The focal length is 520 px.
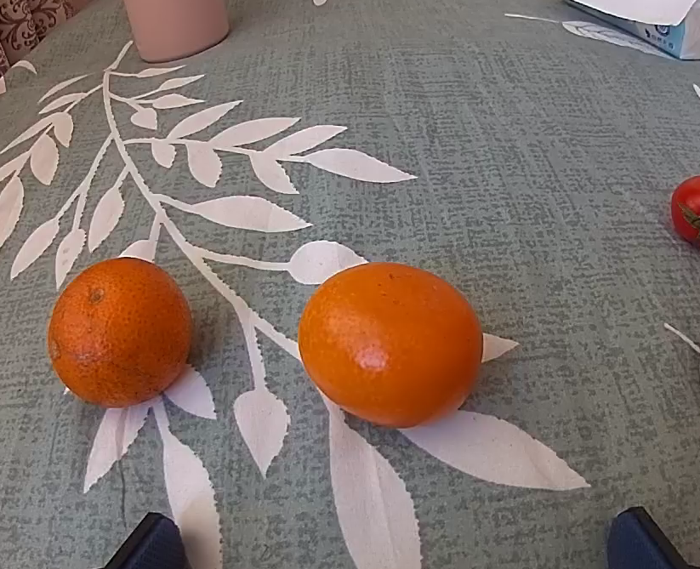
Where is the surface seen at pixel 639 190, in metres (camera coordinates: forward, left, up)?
(0.179, -0.110, 0.040)

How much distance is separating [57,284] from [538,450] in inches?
6.53

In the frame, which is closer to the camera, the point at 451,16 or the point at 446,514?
the point at 446,514

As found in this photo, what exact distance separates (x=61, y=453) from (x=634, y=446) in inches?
5.94

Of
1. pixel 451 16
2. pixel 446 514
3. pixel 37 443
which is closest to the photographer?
pixel 446 514

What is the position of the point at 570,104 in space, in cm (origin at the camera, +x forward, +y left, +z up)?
(22.3, -10.1, 8.9)

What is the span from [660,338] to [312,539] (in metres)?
0.110

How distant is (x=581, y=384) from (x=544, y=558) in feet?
0.158

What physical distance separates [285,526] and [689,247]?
160 mm

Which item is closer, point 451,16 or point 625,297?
point 625,297

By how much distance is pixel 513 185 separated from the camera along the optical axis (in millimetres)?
183

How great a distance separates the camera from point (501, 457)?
4.49 inches

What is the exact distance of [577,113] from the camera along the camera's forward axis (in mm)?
218

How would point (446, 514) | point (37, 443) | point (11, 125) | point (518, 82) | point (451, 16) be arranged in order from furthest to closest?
1. point (451, 16)
2. point (11, 125)
3. point (518, 82)
4. point (37, 443)
5. point (446, 514)

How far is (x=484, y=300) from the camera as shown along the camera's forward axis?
147 mm

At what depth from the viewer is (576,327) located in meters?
0.138

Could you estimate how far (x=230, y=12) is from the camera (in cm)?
35.8

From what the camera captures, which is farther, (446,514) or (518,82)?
(518,82)

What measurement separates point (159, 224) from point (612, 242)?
15.8 cm

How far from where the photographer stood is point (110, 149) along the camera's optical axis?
0.226m

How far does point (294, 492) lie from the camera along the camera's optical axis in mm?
112

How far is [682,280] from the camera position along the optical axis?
0.485 ft

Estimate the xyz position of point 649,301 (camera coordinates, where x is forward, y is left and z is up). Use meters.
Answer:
(0.142, -0.091, -0.003)
